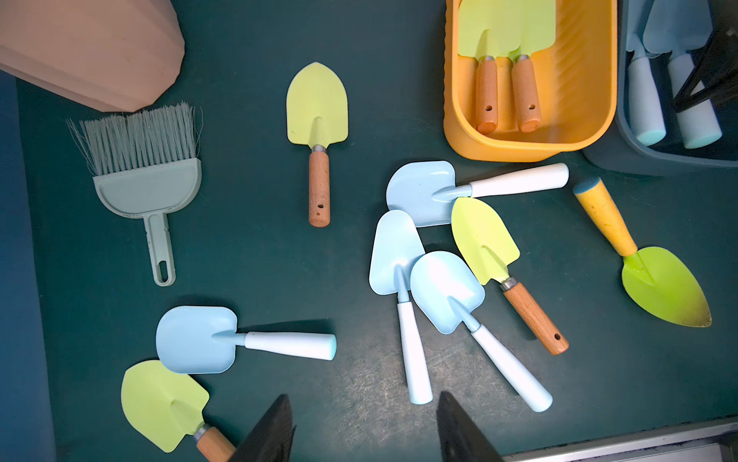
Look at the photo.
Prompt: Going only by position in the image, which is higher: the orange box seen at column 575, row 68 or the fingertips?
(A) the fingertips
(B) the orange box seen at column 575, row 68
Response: B

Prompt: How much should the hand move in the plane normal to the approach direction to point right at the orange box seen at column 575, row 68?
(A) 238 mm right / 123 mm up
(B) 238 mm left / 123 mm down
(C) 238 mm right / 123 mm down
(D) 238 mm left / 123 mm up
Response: A

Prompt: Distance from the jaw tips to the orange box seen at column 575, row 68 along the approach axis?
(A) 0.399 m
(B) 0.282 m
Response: B

